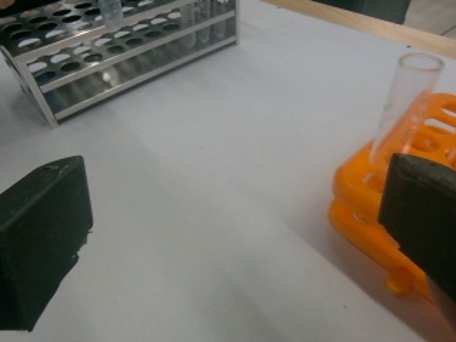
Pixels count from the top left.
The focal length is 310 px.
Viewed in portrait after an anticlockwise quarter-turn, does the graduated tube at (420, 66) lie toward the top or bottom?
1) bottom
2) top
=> 2
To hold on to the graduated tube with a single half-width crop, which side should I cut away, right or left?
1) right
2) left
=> 2
